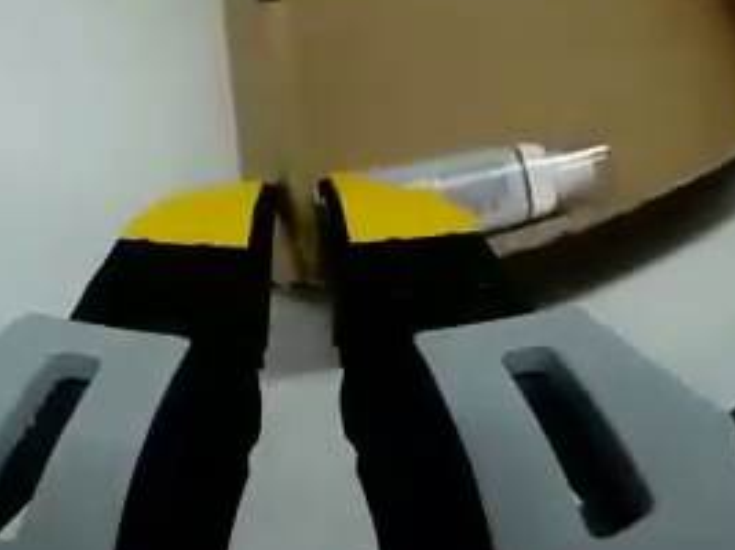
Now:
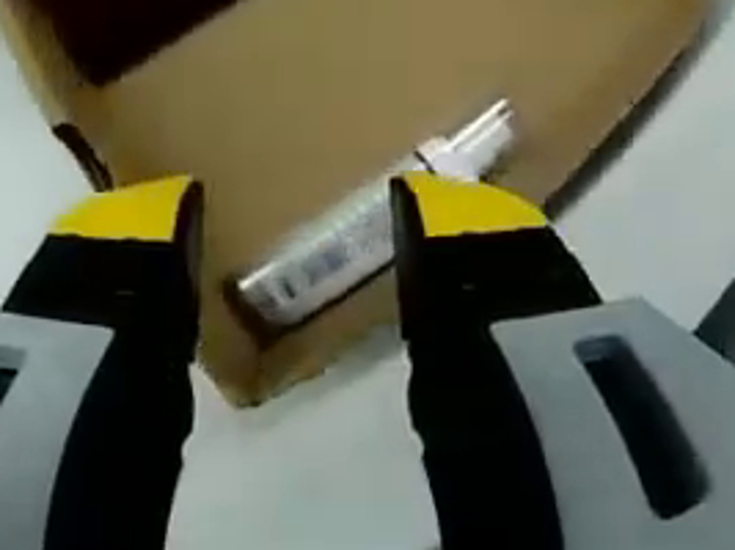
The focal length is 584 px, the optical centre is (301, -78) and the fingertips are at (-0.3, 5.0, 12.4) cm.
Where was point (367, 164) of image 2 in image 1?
[469, 140]
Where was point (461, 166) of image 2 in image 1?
[545, 183]
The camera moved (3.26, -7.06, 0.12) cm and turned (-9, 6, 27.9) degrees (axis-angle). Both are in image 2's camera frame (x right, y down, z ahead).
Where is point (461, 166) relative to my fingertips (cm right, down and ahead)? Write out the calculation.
Same point in image 1: (545, 183)
Lens distortion: large, but it mostly cancels out here
Without the rotation = (545, 183) rotated by (9, -6, -27.9) degrees = (534, -42)
Parallax in y = -42 − 166 = -208 px
Pixels from centre = -42 − (-78) = 36 px
Depth = (focal length × move down − pixels from centre × move ahead) ÷ parallax = (584 × (-7.06) − 36 × 0.12) ÷ (-208) = (-4123.04 − 4.32) ÷ (-208) = -4127.36 ÷ (-208) = 19.8 cm
Right of the camera ≈ 5.9 cm
Down from the camera ≈ 9.1 cm
From the fingertips = (right, down, depth) − fingertips = (5.9, 9.1, 19.8) − (-0.3, 5.0, 12.4) = (6.2, 4.1, 7.4) cm
Would closing now pinch that exact spot? no
